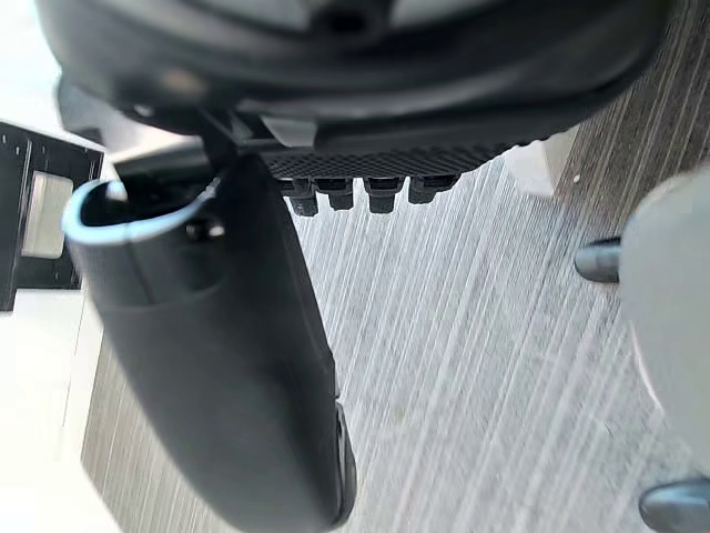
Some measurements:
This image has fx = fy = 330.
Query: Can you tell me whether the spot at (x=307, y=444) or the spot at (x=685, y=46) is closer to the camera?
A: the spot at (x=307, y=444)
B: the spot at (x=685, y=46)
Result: A
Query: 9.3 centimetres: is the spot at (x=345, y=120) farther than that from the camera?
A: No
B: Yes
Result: A
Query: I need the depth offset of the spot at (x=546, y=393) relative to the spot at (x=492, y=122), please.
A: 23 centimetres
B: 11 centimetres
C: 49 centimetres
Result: C
